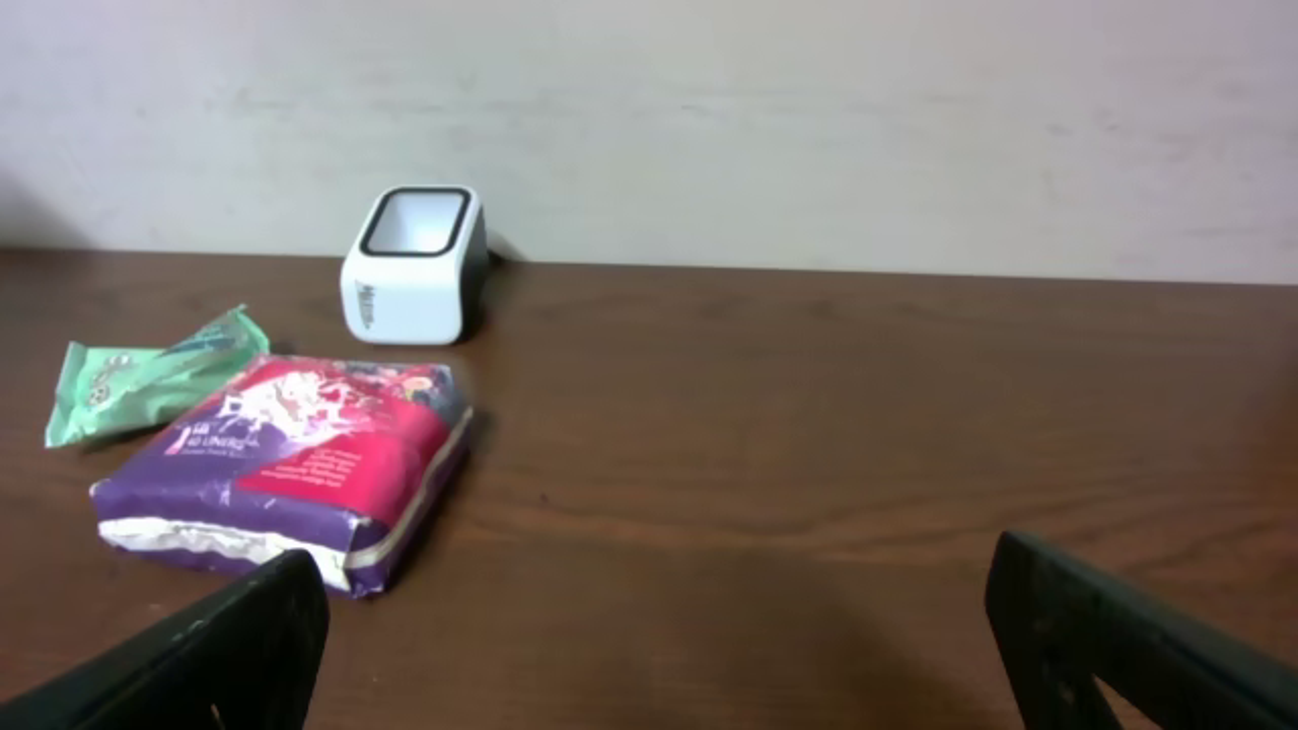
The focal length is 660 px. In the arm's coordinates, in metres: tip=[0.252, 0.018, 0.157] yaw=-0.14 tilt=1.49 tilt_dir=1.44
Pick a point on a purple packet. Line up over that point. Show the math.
Purple packet: pixel (284, 457)
Where the gripper would land: below the image
Gap right in the image: about -0.163 m
Gap up in the image: about 0.167 m
Image right, in the arm's axes = (cos(yaw), sin(yaw)) = (cos(-0.14), sin(-0.14)) = (0.990, -0.140)
Image up, in the arm's axes = (-sin(yaw), cos(yaw)) = (0.140, 0.990)
Move = gap right * image right + gap up * image up = -0.163 * (0.990, -0.140) + 0.167 * (0.140, 0.990) = (-0.138, 0.188) m
New position = tip + move = (0.252, 0.018) + (-0.138, 0.188) = (0.114, 0.206) m
Distance to move = sqrt((-0.138)^2 + 0.188^2) = 0.233 m
Lined up to begin with (within 0.02 m)? 0.233 >= 0.02, so no
